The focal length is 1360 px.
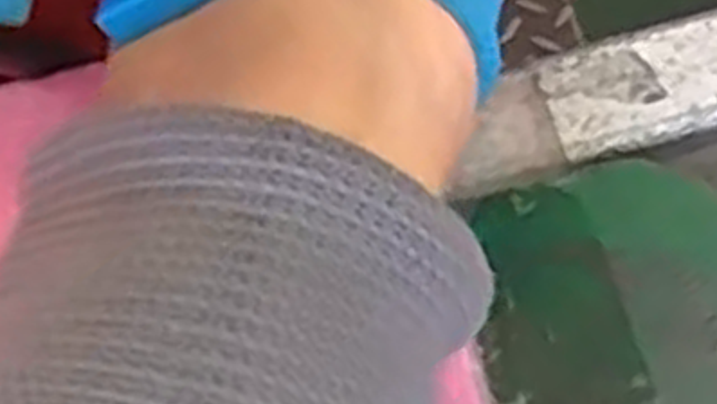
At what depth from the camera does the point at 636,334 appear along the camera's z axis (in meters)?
0.208

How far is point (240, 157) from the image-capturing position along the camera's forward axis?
0.139m

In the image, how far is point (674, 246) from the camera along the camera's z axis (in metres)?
0.212

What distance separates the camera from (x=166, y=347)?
13.0 centimetres

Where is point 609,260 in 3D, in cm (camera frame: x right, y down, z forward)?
(4.0, 0.9, 21.4)

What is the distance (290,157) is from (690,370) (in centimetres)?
9.1

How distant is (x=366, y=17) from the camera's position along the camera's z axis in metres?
0.157

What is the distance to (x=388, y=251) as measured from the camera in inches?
5.56

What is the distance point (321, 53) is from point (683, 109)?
0.306 feet

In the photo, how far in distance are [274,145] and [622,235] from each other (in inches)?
3.62

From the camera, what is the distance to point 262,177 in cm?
13.8

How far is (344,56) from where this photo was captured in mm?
155

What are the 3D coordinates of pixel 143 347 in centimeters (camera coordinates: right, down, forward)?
(-2.0, 1.3, 13.1)

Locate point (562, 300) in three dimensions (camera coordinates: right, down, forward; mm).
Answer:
(32, 15, 212)

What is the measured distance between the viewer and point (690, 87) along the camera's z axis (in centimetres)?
22.8

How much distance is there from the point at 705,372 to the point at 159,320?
0.101 meters

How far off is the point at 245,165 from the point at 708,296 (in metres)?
0.096
